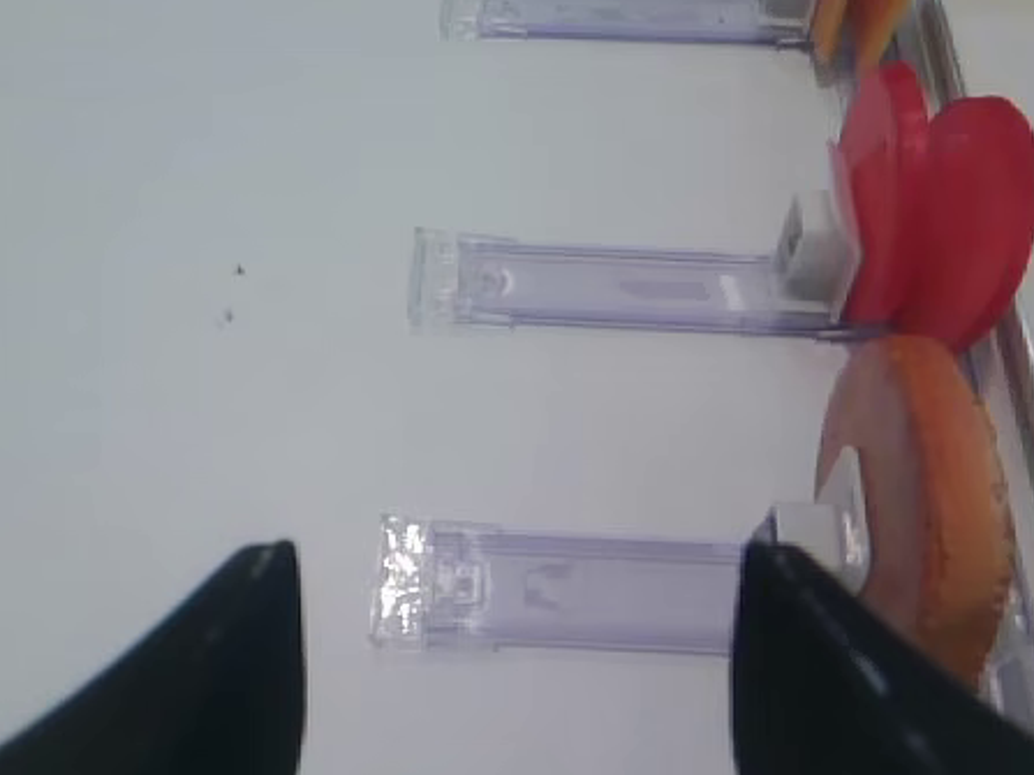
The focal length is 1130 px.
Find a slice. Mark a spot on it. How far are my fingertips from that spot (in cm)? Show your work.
Where the fingertips would meet: at (520, 584), depth: about 12.1 cm
Slice: at (903, 408), depth: about 26.1 cm
Ahead = object depth - fingertip depth = 26.1 - 12.1 = 14.0 cm
Right of the fingertips: about 8.9 cm
Down from the fingertips: about -0.8 cm
Straight-line distance = sqrt(ahead^2 + right^2 + down^2) = sqrt(14.0^2 + 8.9^2 + (-0.8)^2) = 16.6 cm
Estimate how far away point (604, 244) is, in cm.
41.1
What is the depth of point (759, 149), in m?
0.440
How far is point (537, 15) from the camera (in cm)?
48.5
